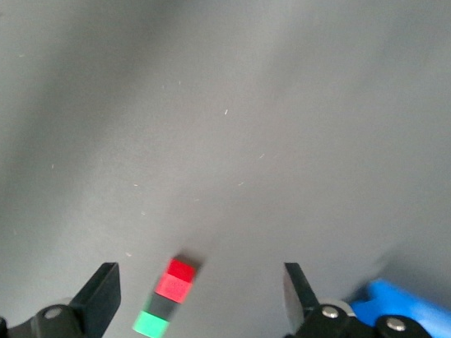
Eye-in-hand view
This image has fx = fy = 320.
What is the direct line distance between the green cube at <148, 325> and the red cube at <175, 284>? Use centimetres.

about 7.4 centimetres

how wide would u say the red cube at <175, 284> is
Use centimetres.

about 3.9 centimetres

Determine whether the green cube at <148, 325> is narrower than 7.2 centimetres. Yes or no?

yes

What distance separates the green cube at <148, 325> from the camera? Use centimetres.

about 42.5 centimetres

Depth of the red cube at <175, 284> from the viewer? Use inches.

about 16.2 inches

